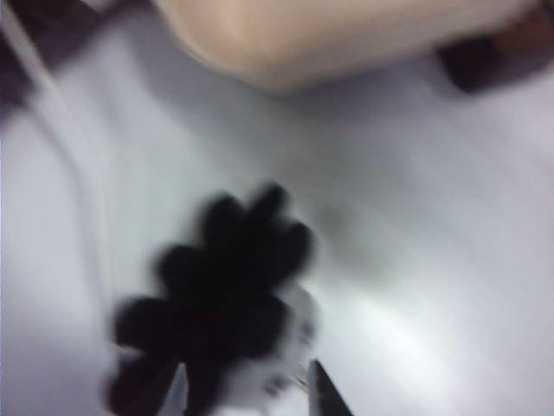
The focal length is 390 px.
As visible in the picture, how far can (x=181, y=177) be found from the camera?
0.193 m

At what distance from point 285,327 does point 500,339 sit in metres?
0.144

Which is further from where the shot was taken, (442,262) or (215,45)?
(442,262)

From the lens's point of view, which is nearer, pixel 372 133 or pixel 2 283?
pixel 2 283

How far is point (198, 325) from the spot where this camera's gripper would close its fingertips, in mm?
42

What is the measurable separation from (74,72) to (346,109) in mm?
140

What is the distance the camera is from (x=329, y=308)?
0.625 feet

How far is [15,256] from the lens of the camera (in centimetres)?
17.1

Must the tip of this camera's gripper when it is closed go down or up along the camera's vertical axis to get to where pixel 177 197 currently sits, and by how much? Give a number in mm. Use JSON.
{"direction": "up", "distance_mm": 44}

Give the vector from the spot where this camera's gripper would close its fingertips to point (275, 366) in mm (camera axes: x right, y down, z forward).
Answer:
(6, 15, 39)

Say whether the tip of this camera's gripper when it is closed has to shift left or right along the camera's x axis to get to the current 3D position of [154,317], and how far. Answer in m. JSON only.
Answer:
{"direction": "left", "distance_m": 0.039}

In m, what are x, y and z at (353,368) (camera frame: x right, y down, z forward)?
(0.033, 0.075, 0.186)

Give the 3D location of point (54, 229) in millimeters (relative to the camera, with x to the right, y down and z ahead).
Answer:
(-103, 9, 177)

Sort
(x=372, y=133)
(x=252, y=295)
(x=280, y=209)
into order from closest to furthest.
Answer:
(x=252, y=295) < (x=280, y=209) < (x=372, y=133)

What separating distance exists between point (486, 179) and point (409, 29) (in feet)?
0.368

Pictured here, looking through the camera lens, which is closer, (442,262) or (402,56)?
(442,262)

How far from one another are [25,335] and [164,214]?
75 mm

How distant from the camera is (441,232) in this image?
211mm

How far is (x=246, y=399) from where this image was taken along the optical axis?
13.5 centimetres

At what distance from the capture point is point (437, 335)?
197 mm

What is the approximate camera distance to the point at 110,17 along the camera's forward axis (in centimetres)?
20.4

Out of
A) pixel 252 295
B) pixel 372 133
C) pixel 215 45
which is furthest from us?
pixel 372 133

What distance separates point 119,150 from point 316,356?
135 mm

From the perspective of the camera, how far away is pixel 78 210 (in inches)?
7.11

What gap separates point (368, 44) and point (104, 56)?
0.432ft

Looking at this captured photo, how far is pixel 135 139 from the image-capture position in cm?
19.3

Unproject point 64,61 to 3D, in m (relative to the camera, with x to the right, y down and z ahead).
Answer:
(-0.107, -0.072, 0.191)
